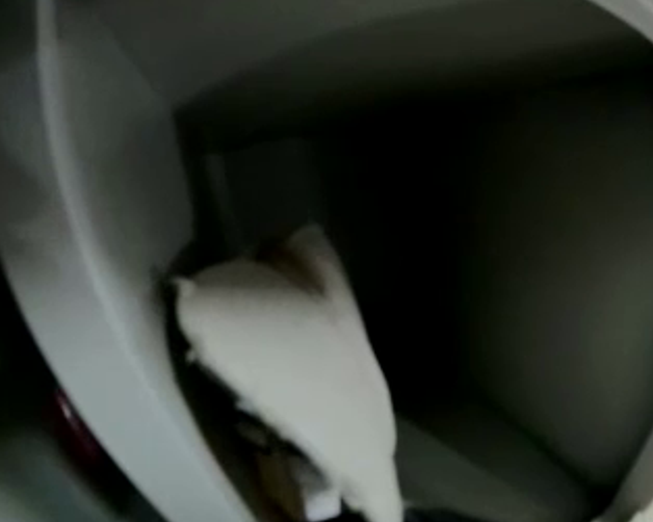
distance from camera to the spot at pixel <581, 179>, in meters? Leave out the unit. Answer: 0.150
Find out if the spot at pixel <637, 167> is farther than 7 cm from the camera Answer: yes
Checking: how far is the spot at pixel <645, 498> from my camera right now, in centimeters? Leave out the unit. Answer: 9.1
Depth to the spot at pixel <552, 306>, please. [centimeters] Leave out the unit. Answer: 18.2
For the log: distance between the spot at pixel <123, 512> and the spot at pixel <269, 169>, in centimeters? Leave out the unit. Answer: 41.5
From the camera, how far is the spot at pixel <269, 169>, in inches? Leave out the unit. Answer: 15.2
